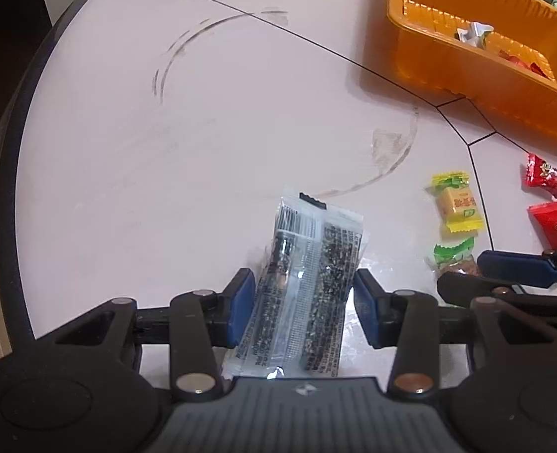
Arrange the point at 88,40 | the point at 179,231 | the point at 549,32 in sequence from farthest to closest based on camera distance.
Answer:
1. the point at 549,32
2. the point at 88,40
3. the point at 179,231

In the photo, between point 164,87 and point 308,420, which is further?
point 164,87

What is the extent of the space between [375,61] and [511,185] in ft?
0.539

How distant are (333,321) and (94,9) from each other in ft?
1.254

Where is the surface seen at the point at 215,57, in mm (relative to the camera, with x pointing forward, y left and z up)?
(288, 55, 141)

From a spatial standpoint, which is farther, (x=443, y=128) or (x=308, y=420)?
(x=443, y=128)

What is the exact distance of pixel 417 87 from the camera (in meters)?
0.296

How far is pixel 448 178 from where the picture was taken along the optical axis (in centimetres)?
24.3

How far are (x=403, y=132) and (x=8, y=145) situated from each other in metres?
0.314

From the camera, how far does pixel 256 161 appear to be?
0.806ft

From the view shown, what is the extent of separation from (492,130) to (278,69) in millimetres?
197

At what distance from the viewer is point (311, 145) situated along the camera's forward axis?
0.839 feet

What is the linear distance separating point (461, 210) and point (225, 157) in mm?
163

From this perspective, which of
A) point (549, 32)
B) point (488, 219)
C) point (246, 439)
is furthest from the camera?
point (549, 32)

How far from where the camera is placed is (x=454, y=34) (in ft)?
1.134

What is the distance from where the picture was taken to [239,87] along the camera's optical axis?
10.80 inches

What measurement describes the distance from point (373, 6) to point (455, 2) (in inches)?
4.30

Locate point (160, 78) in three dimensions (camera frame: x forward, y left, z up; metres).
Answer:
(0.272, 0.097, 0.117)

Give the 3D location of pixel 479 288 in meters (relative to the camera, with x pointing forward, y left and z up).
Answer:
(0.173, -0.104, -0.035)

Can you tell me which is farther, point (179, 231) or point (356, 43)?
point (356, 43)

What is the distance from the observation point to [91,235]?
0.212 meters

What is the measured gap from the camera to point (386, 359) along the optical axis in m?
0.197

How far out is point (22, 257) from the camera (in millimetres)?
200
